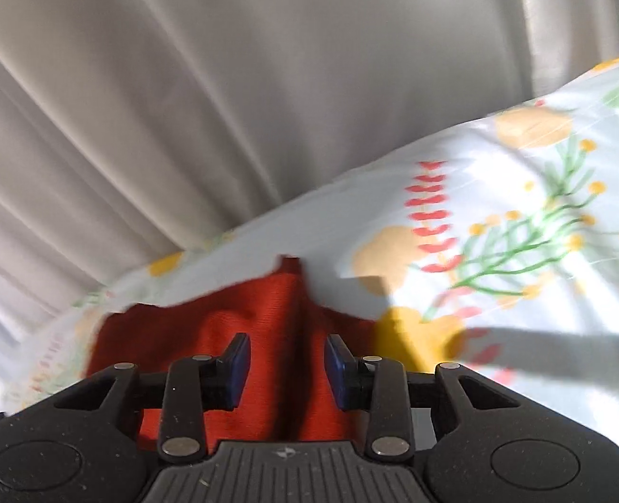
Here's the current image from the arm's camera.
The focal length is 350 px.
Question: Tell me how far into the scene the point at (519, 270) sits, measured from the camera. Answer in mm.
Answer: 192mm

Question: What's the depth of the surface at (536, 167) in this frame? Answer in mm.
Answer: 220mm

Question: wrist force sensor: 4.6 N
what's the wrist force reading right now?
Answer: 4.6 N

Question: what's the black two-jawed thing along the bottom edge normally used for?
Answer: gripping and picking things up

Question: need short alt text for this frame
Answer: Gripper over red cloth on a floral sheet

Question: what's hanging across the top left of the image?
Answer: grey curtain-like fabric

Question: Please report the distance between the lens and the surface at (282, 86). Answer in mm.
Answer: 346mm

